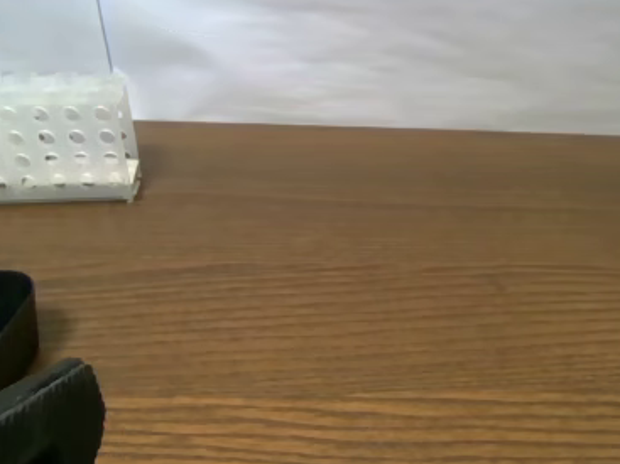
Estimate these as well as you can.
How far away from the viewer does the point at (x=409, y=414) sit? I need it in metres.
The depth is 0.295 metres.

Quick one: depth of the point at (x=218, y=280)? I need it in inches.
I'd estimate 15.5 inches.

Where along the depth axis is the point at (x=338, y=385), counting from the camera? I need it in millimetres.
313 millimetres.

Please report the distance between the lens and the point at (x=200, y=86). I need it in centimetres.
It's roughly 60.3 centimetres from the lens.

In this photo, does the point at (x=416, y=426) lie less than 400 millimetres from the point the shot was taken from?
Yes.

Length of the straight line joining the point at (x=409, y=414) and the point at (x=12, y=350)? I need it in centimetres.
Roughly 21.0 centimetres.

